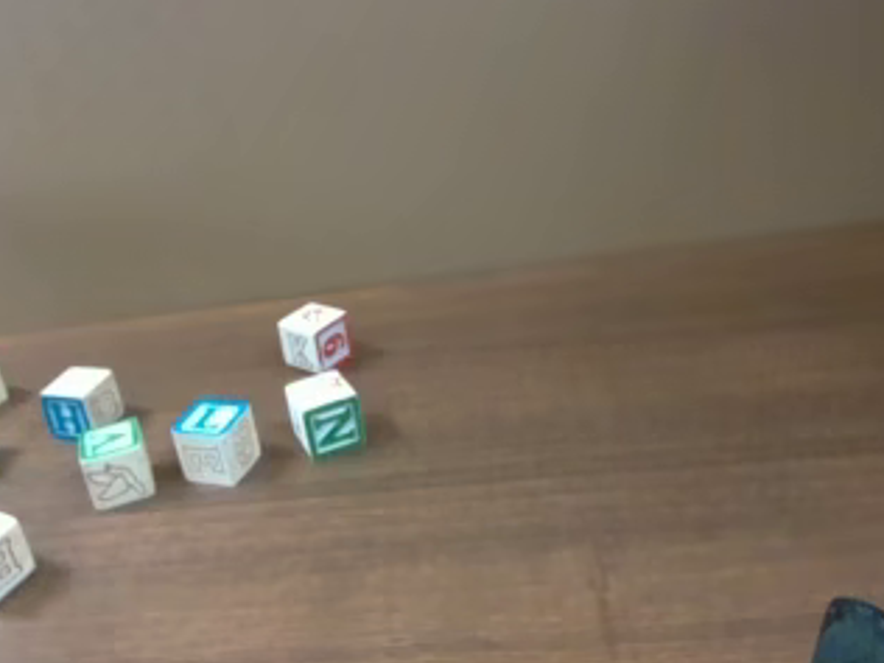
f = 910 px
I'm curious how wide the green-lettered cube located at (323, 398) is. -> 0.035 m
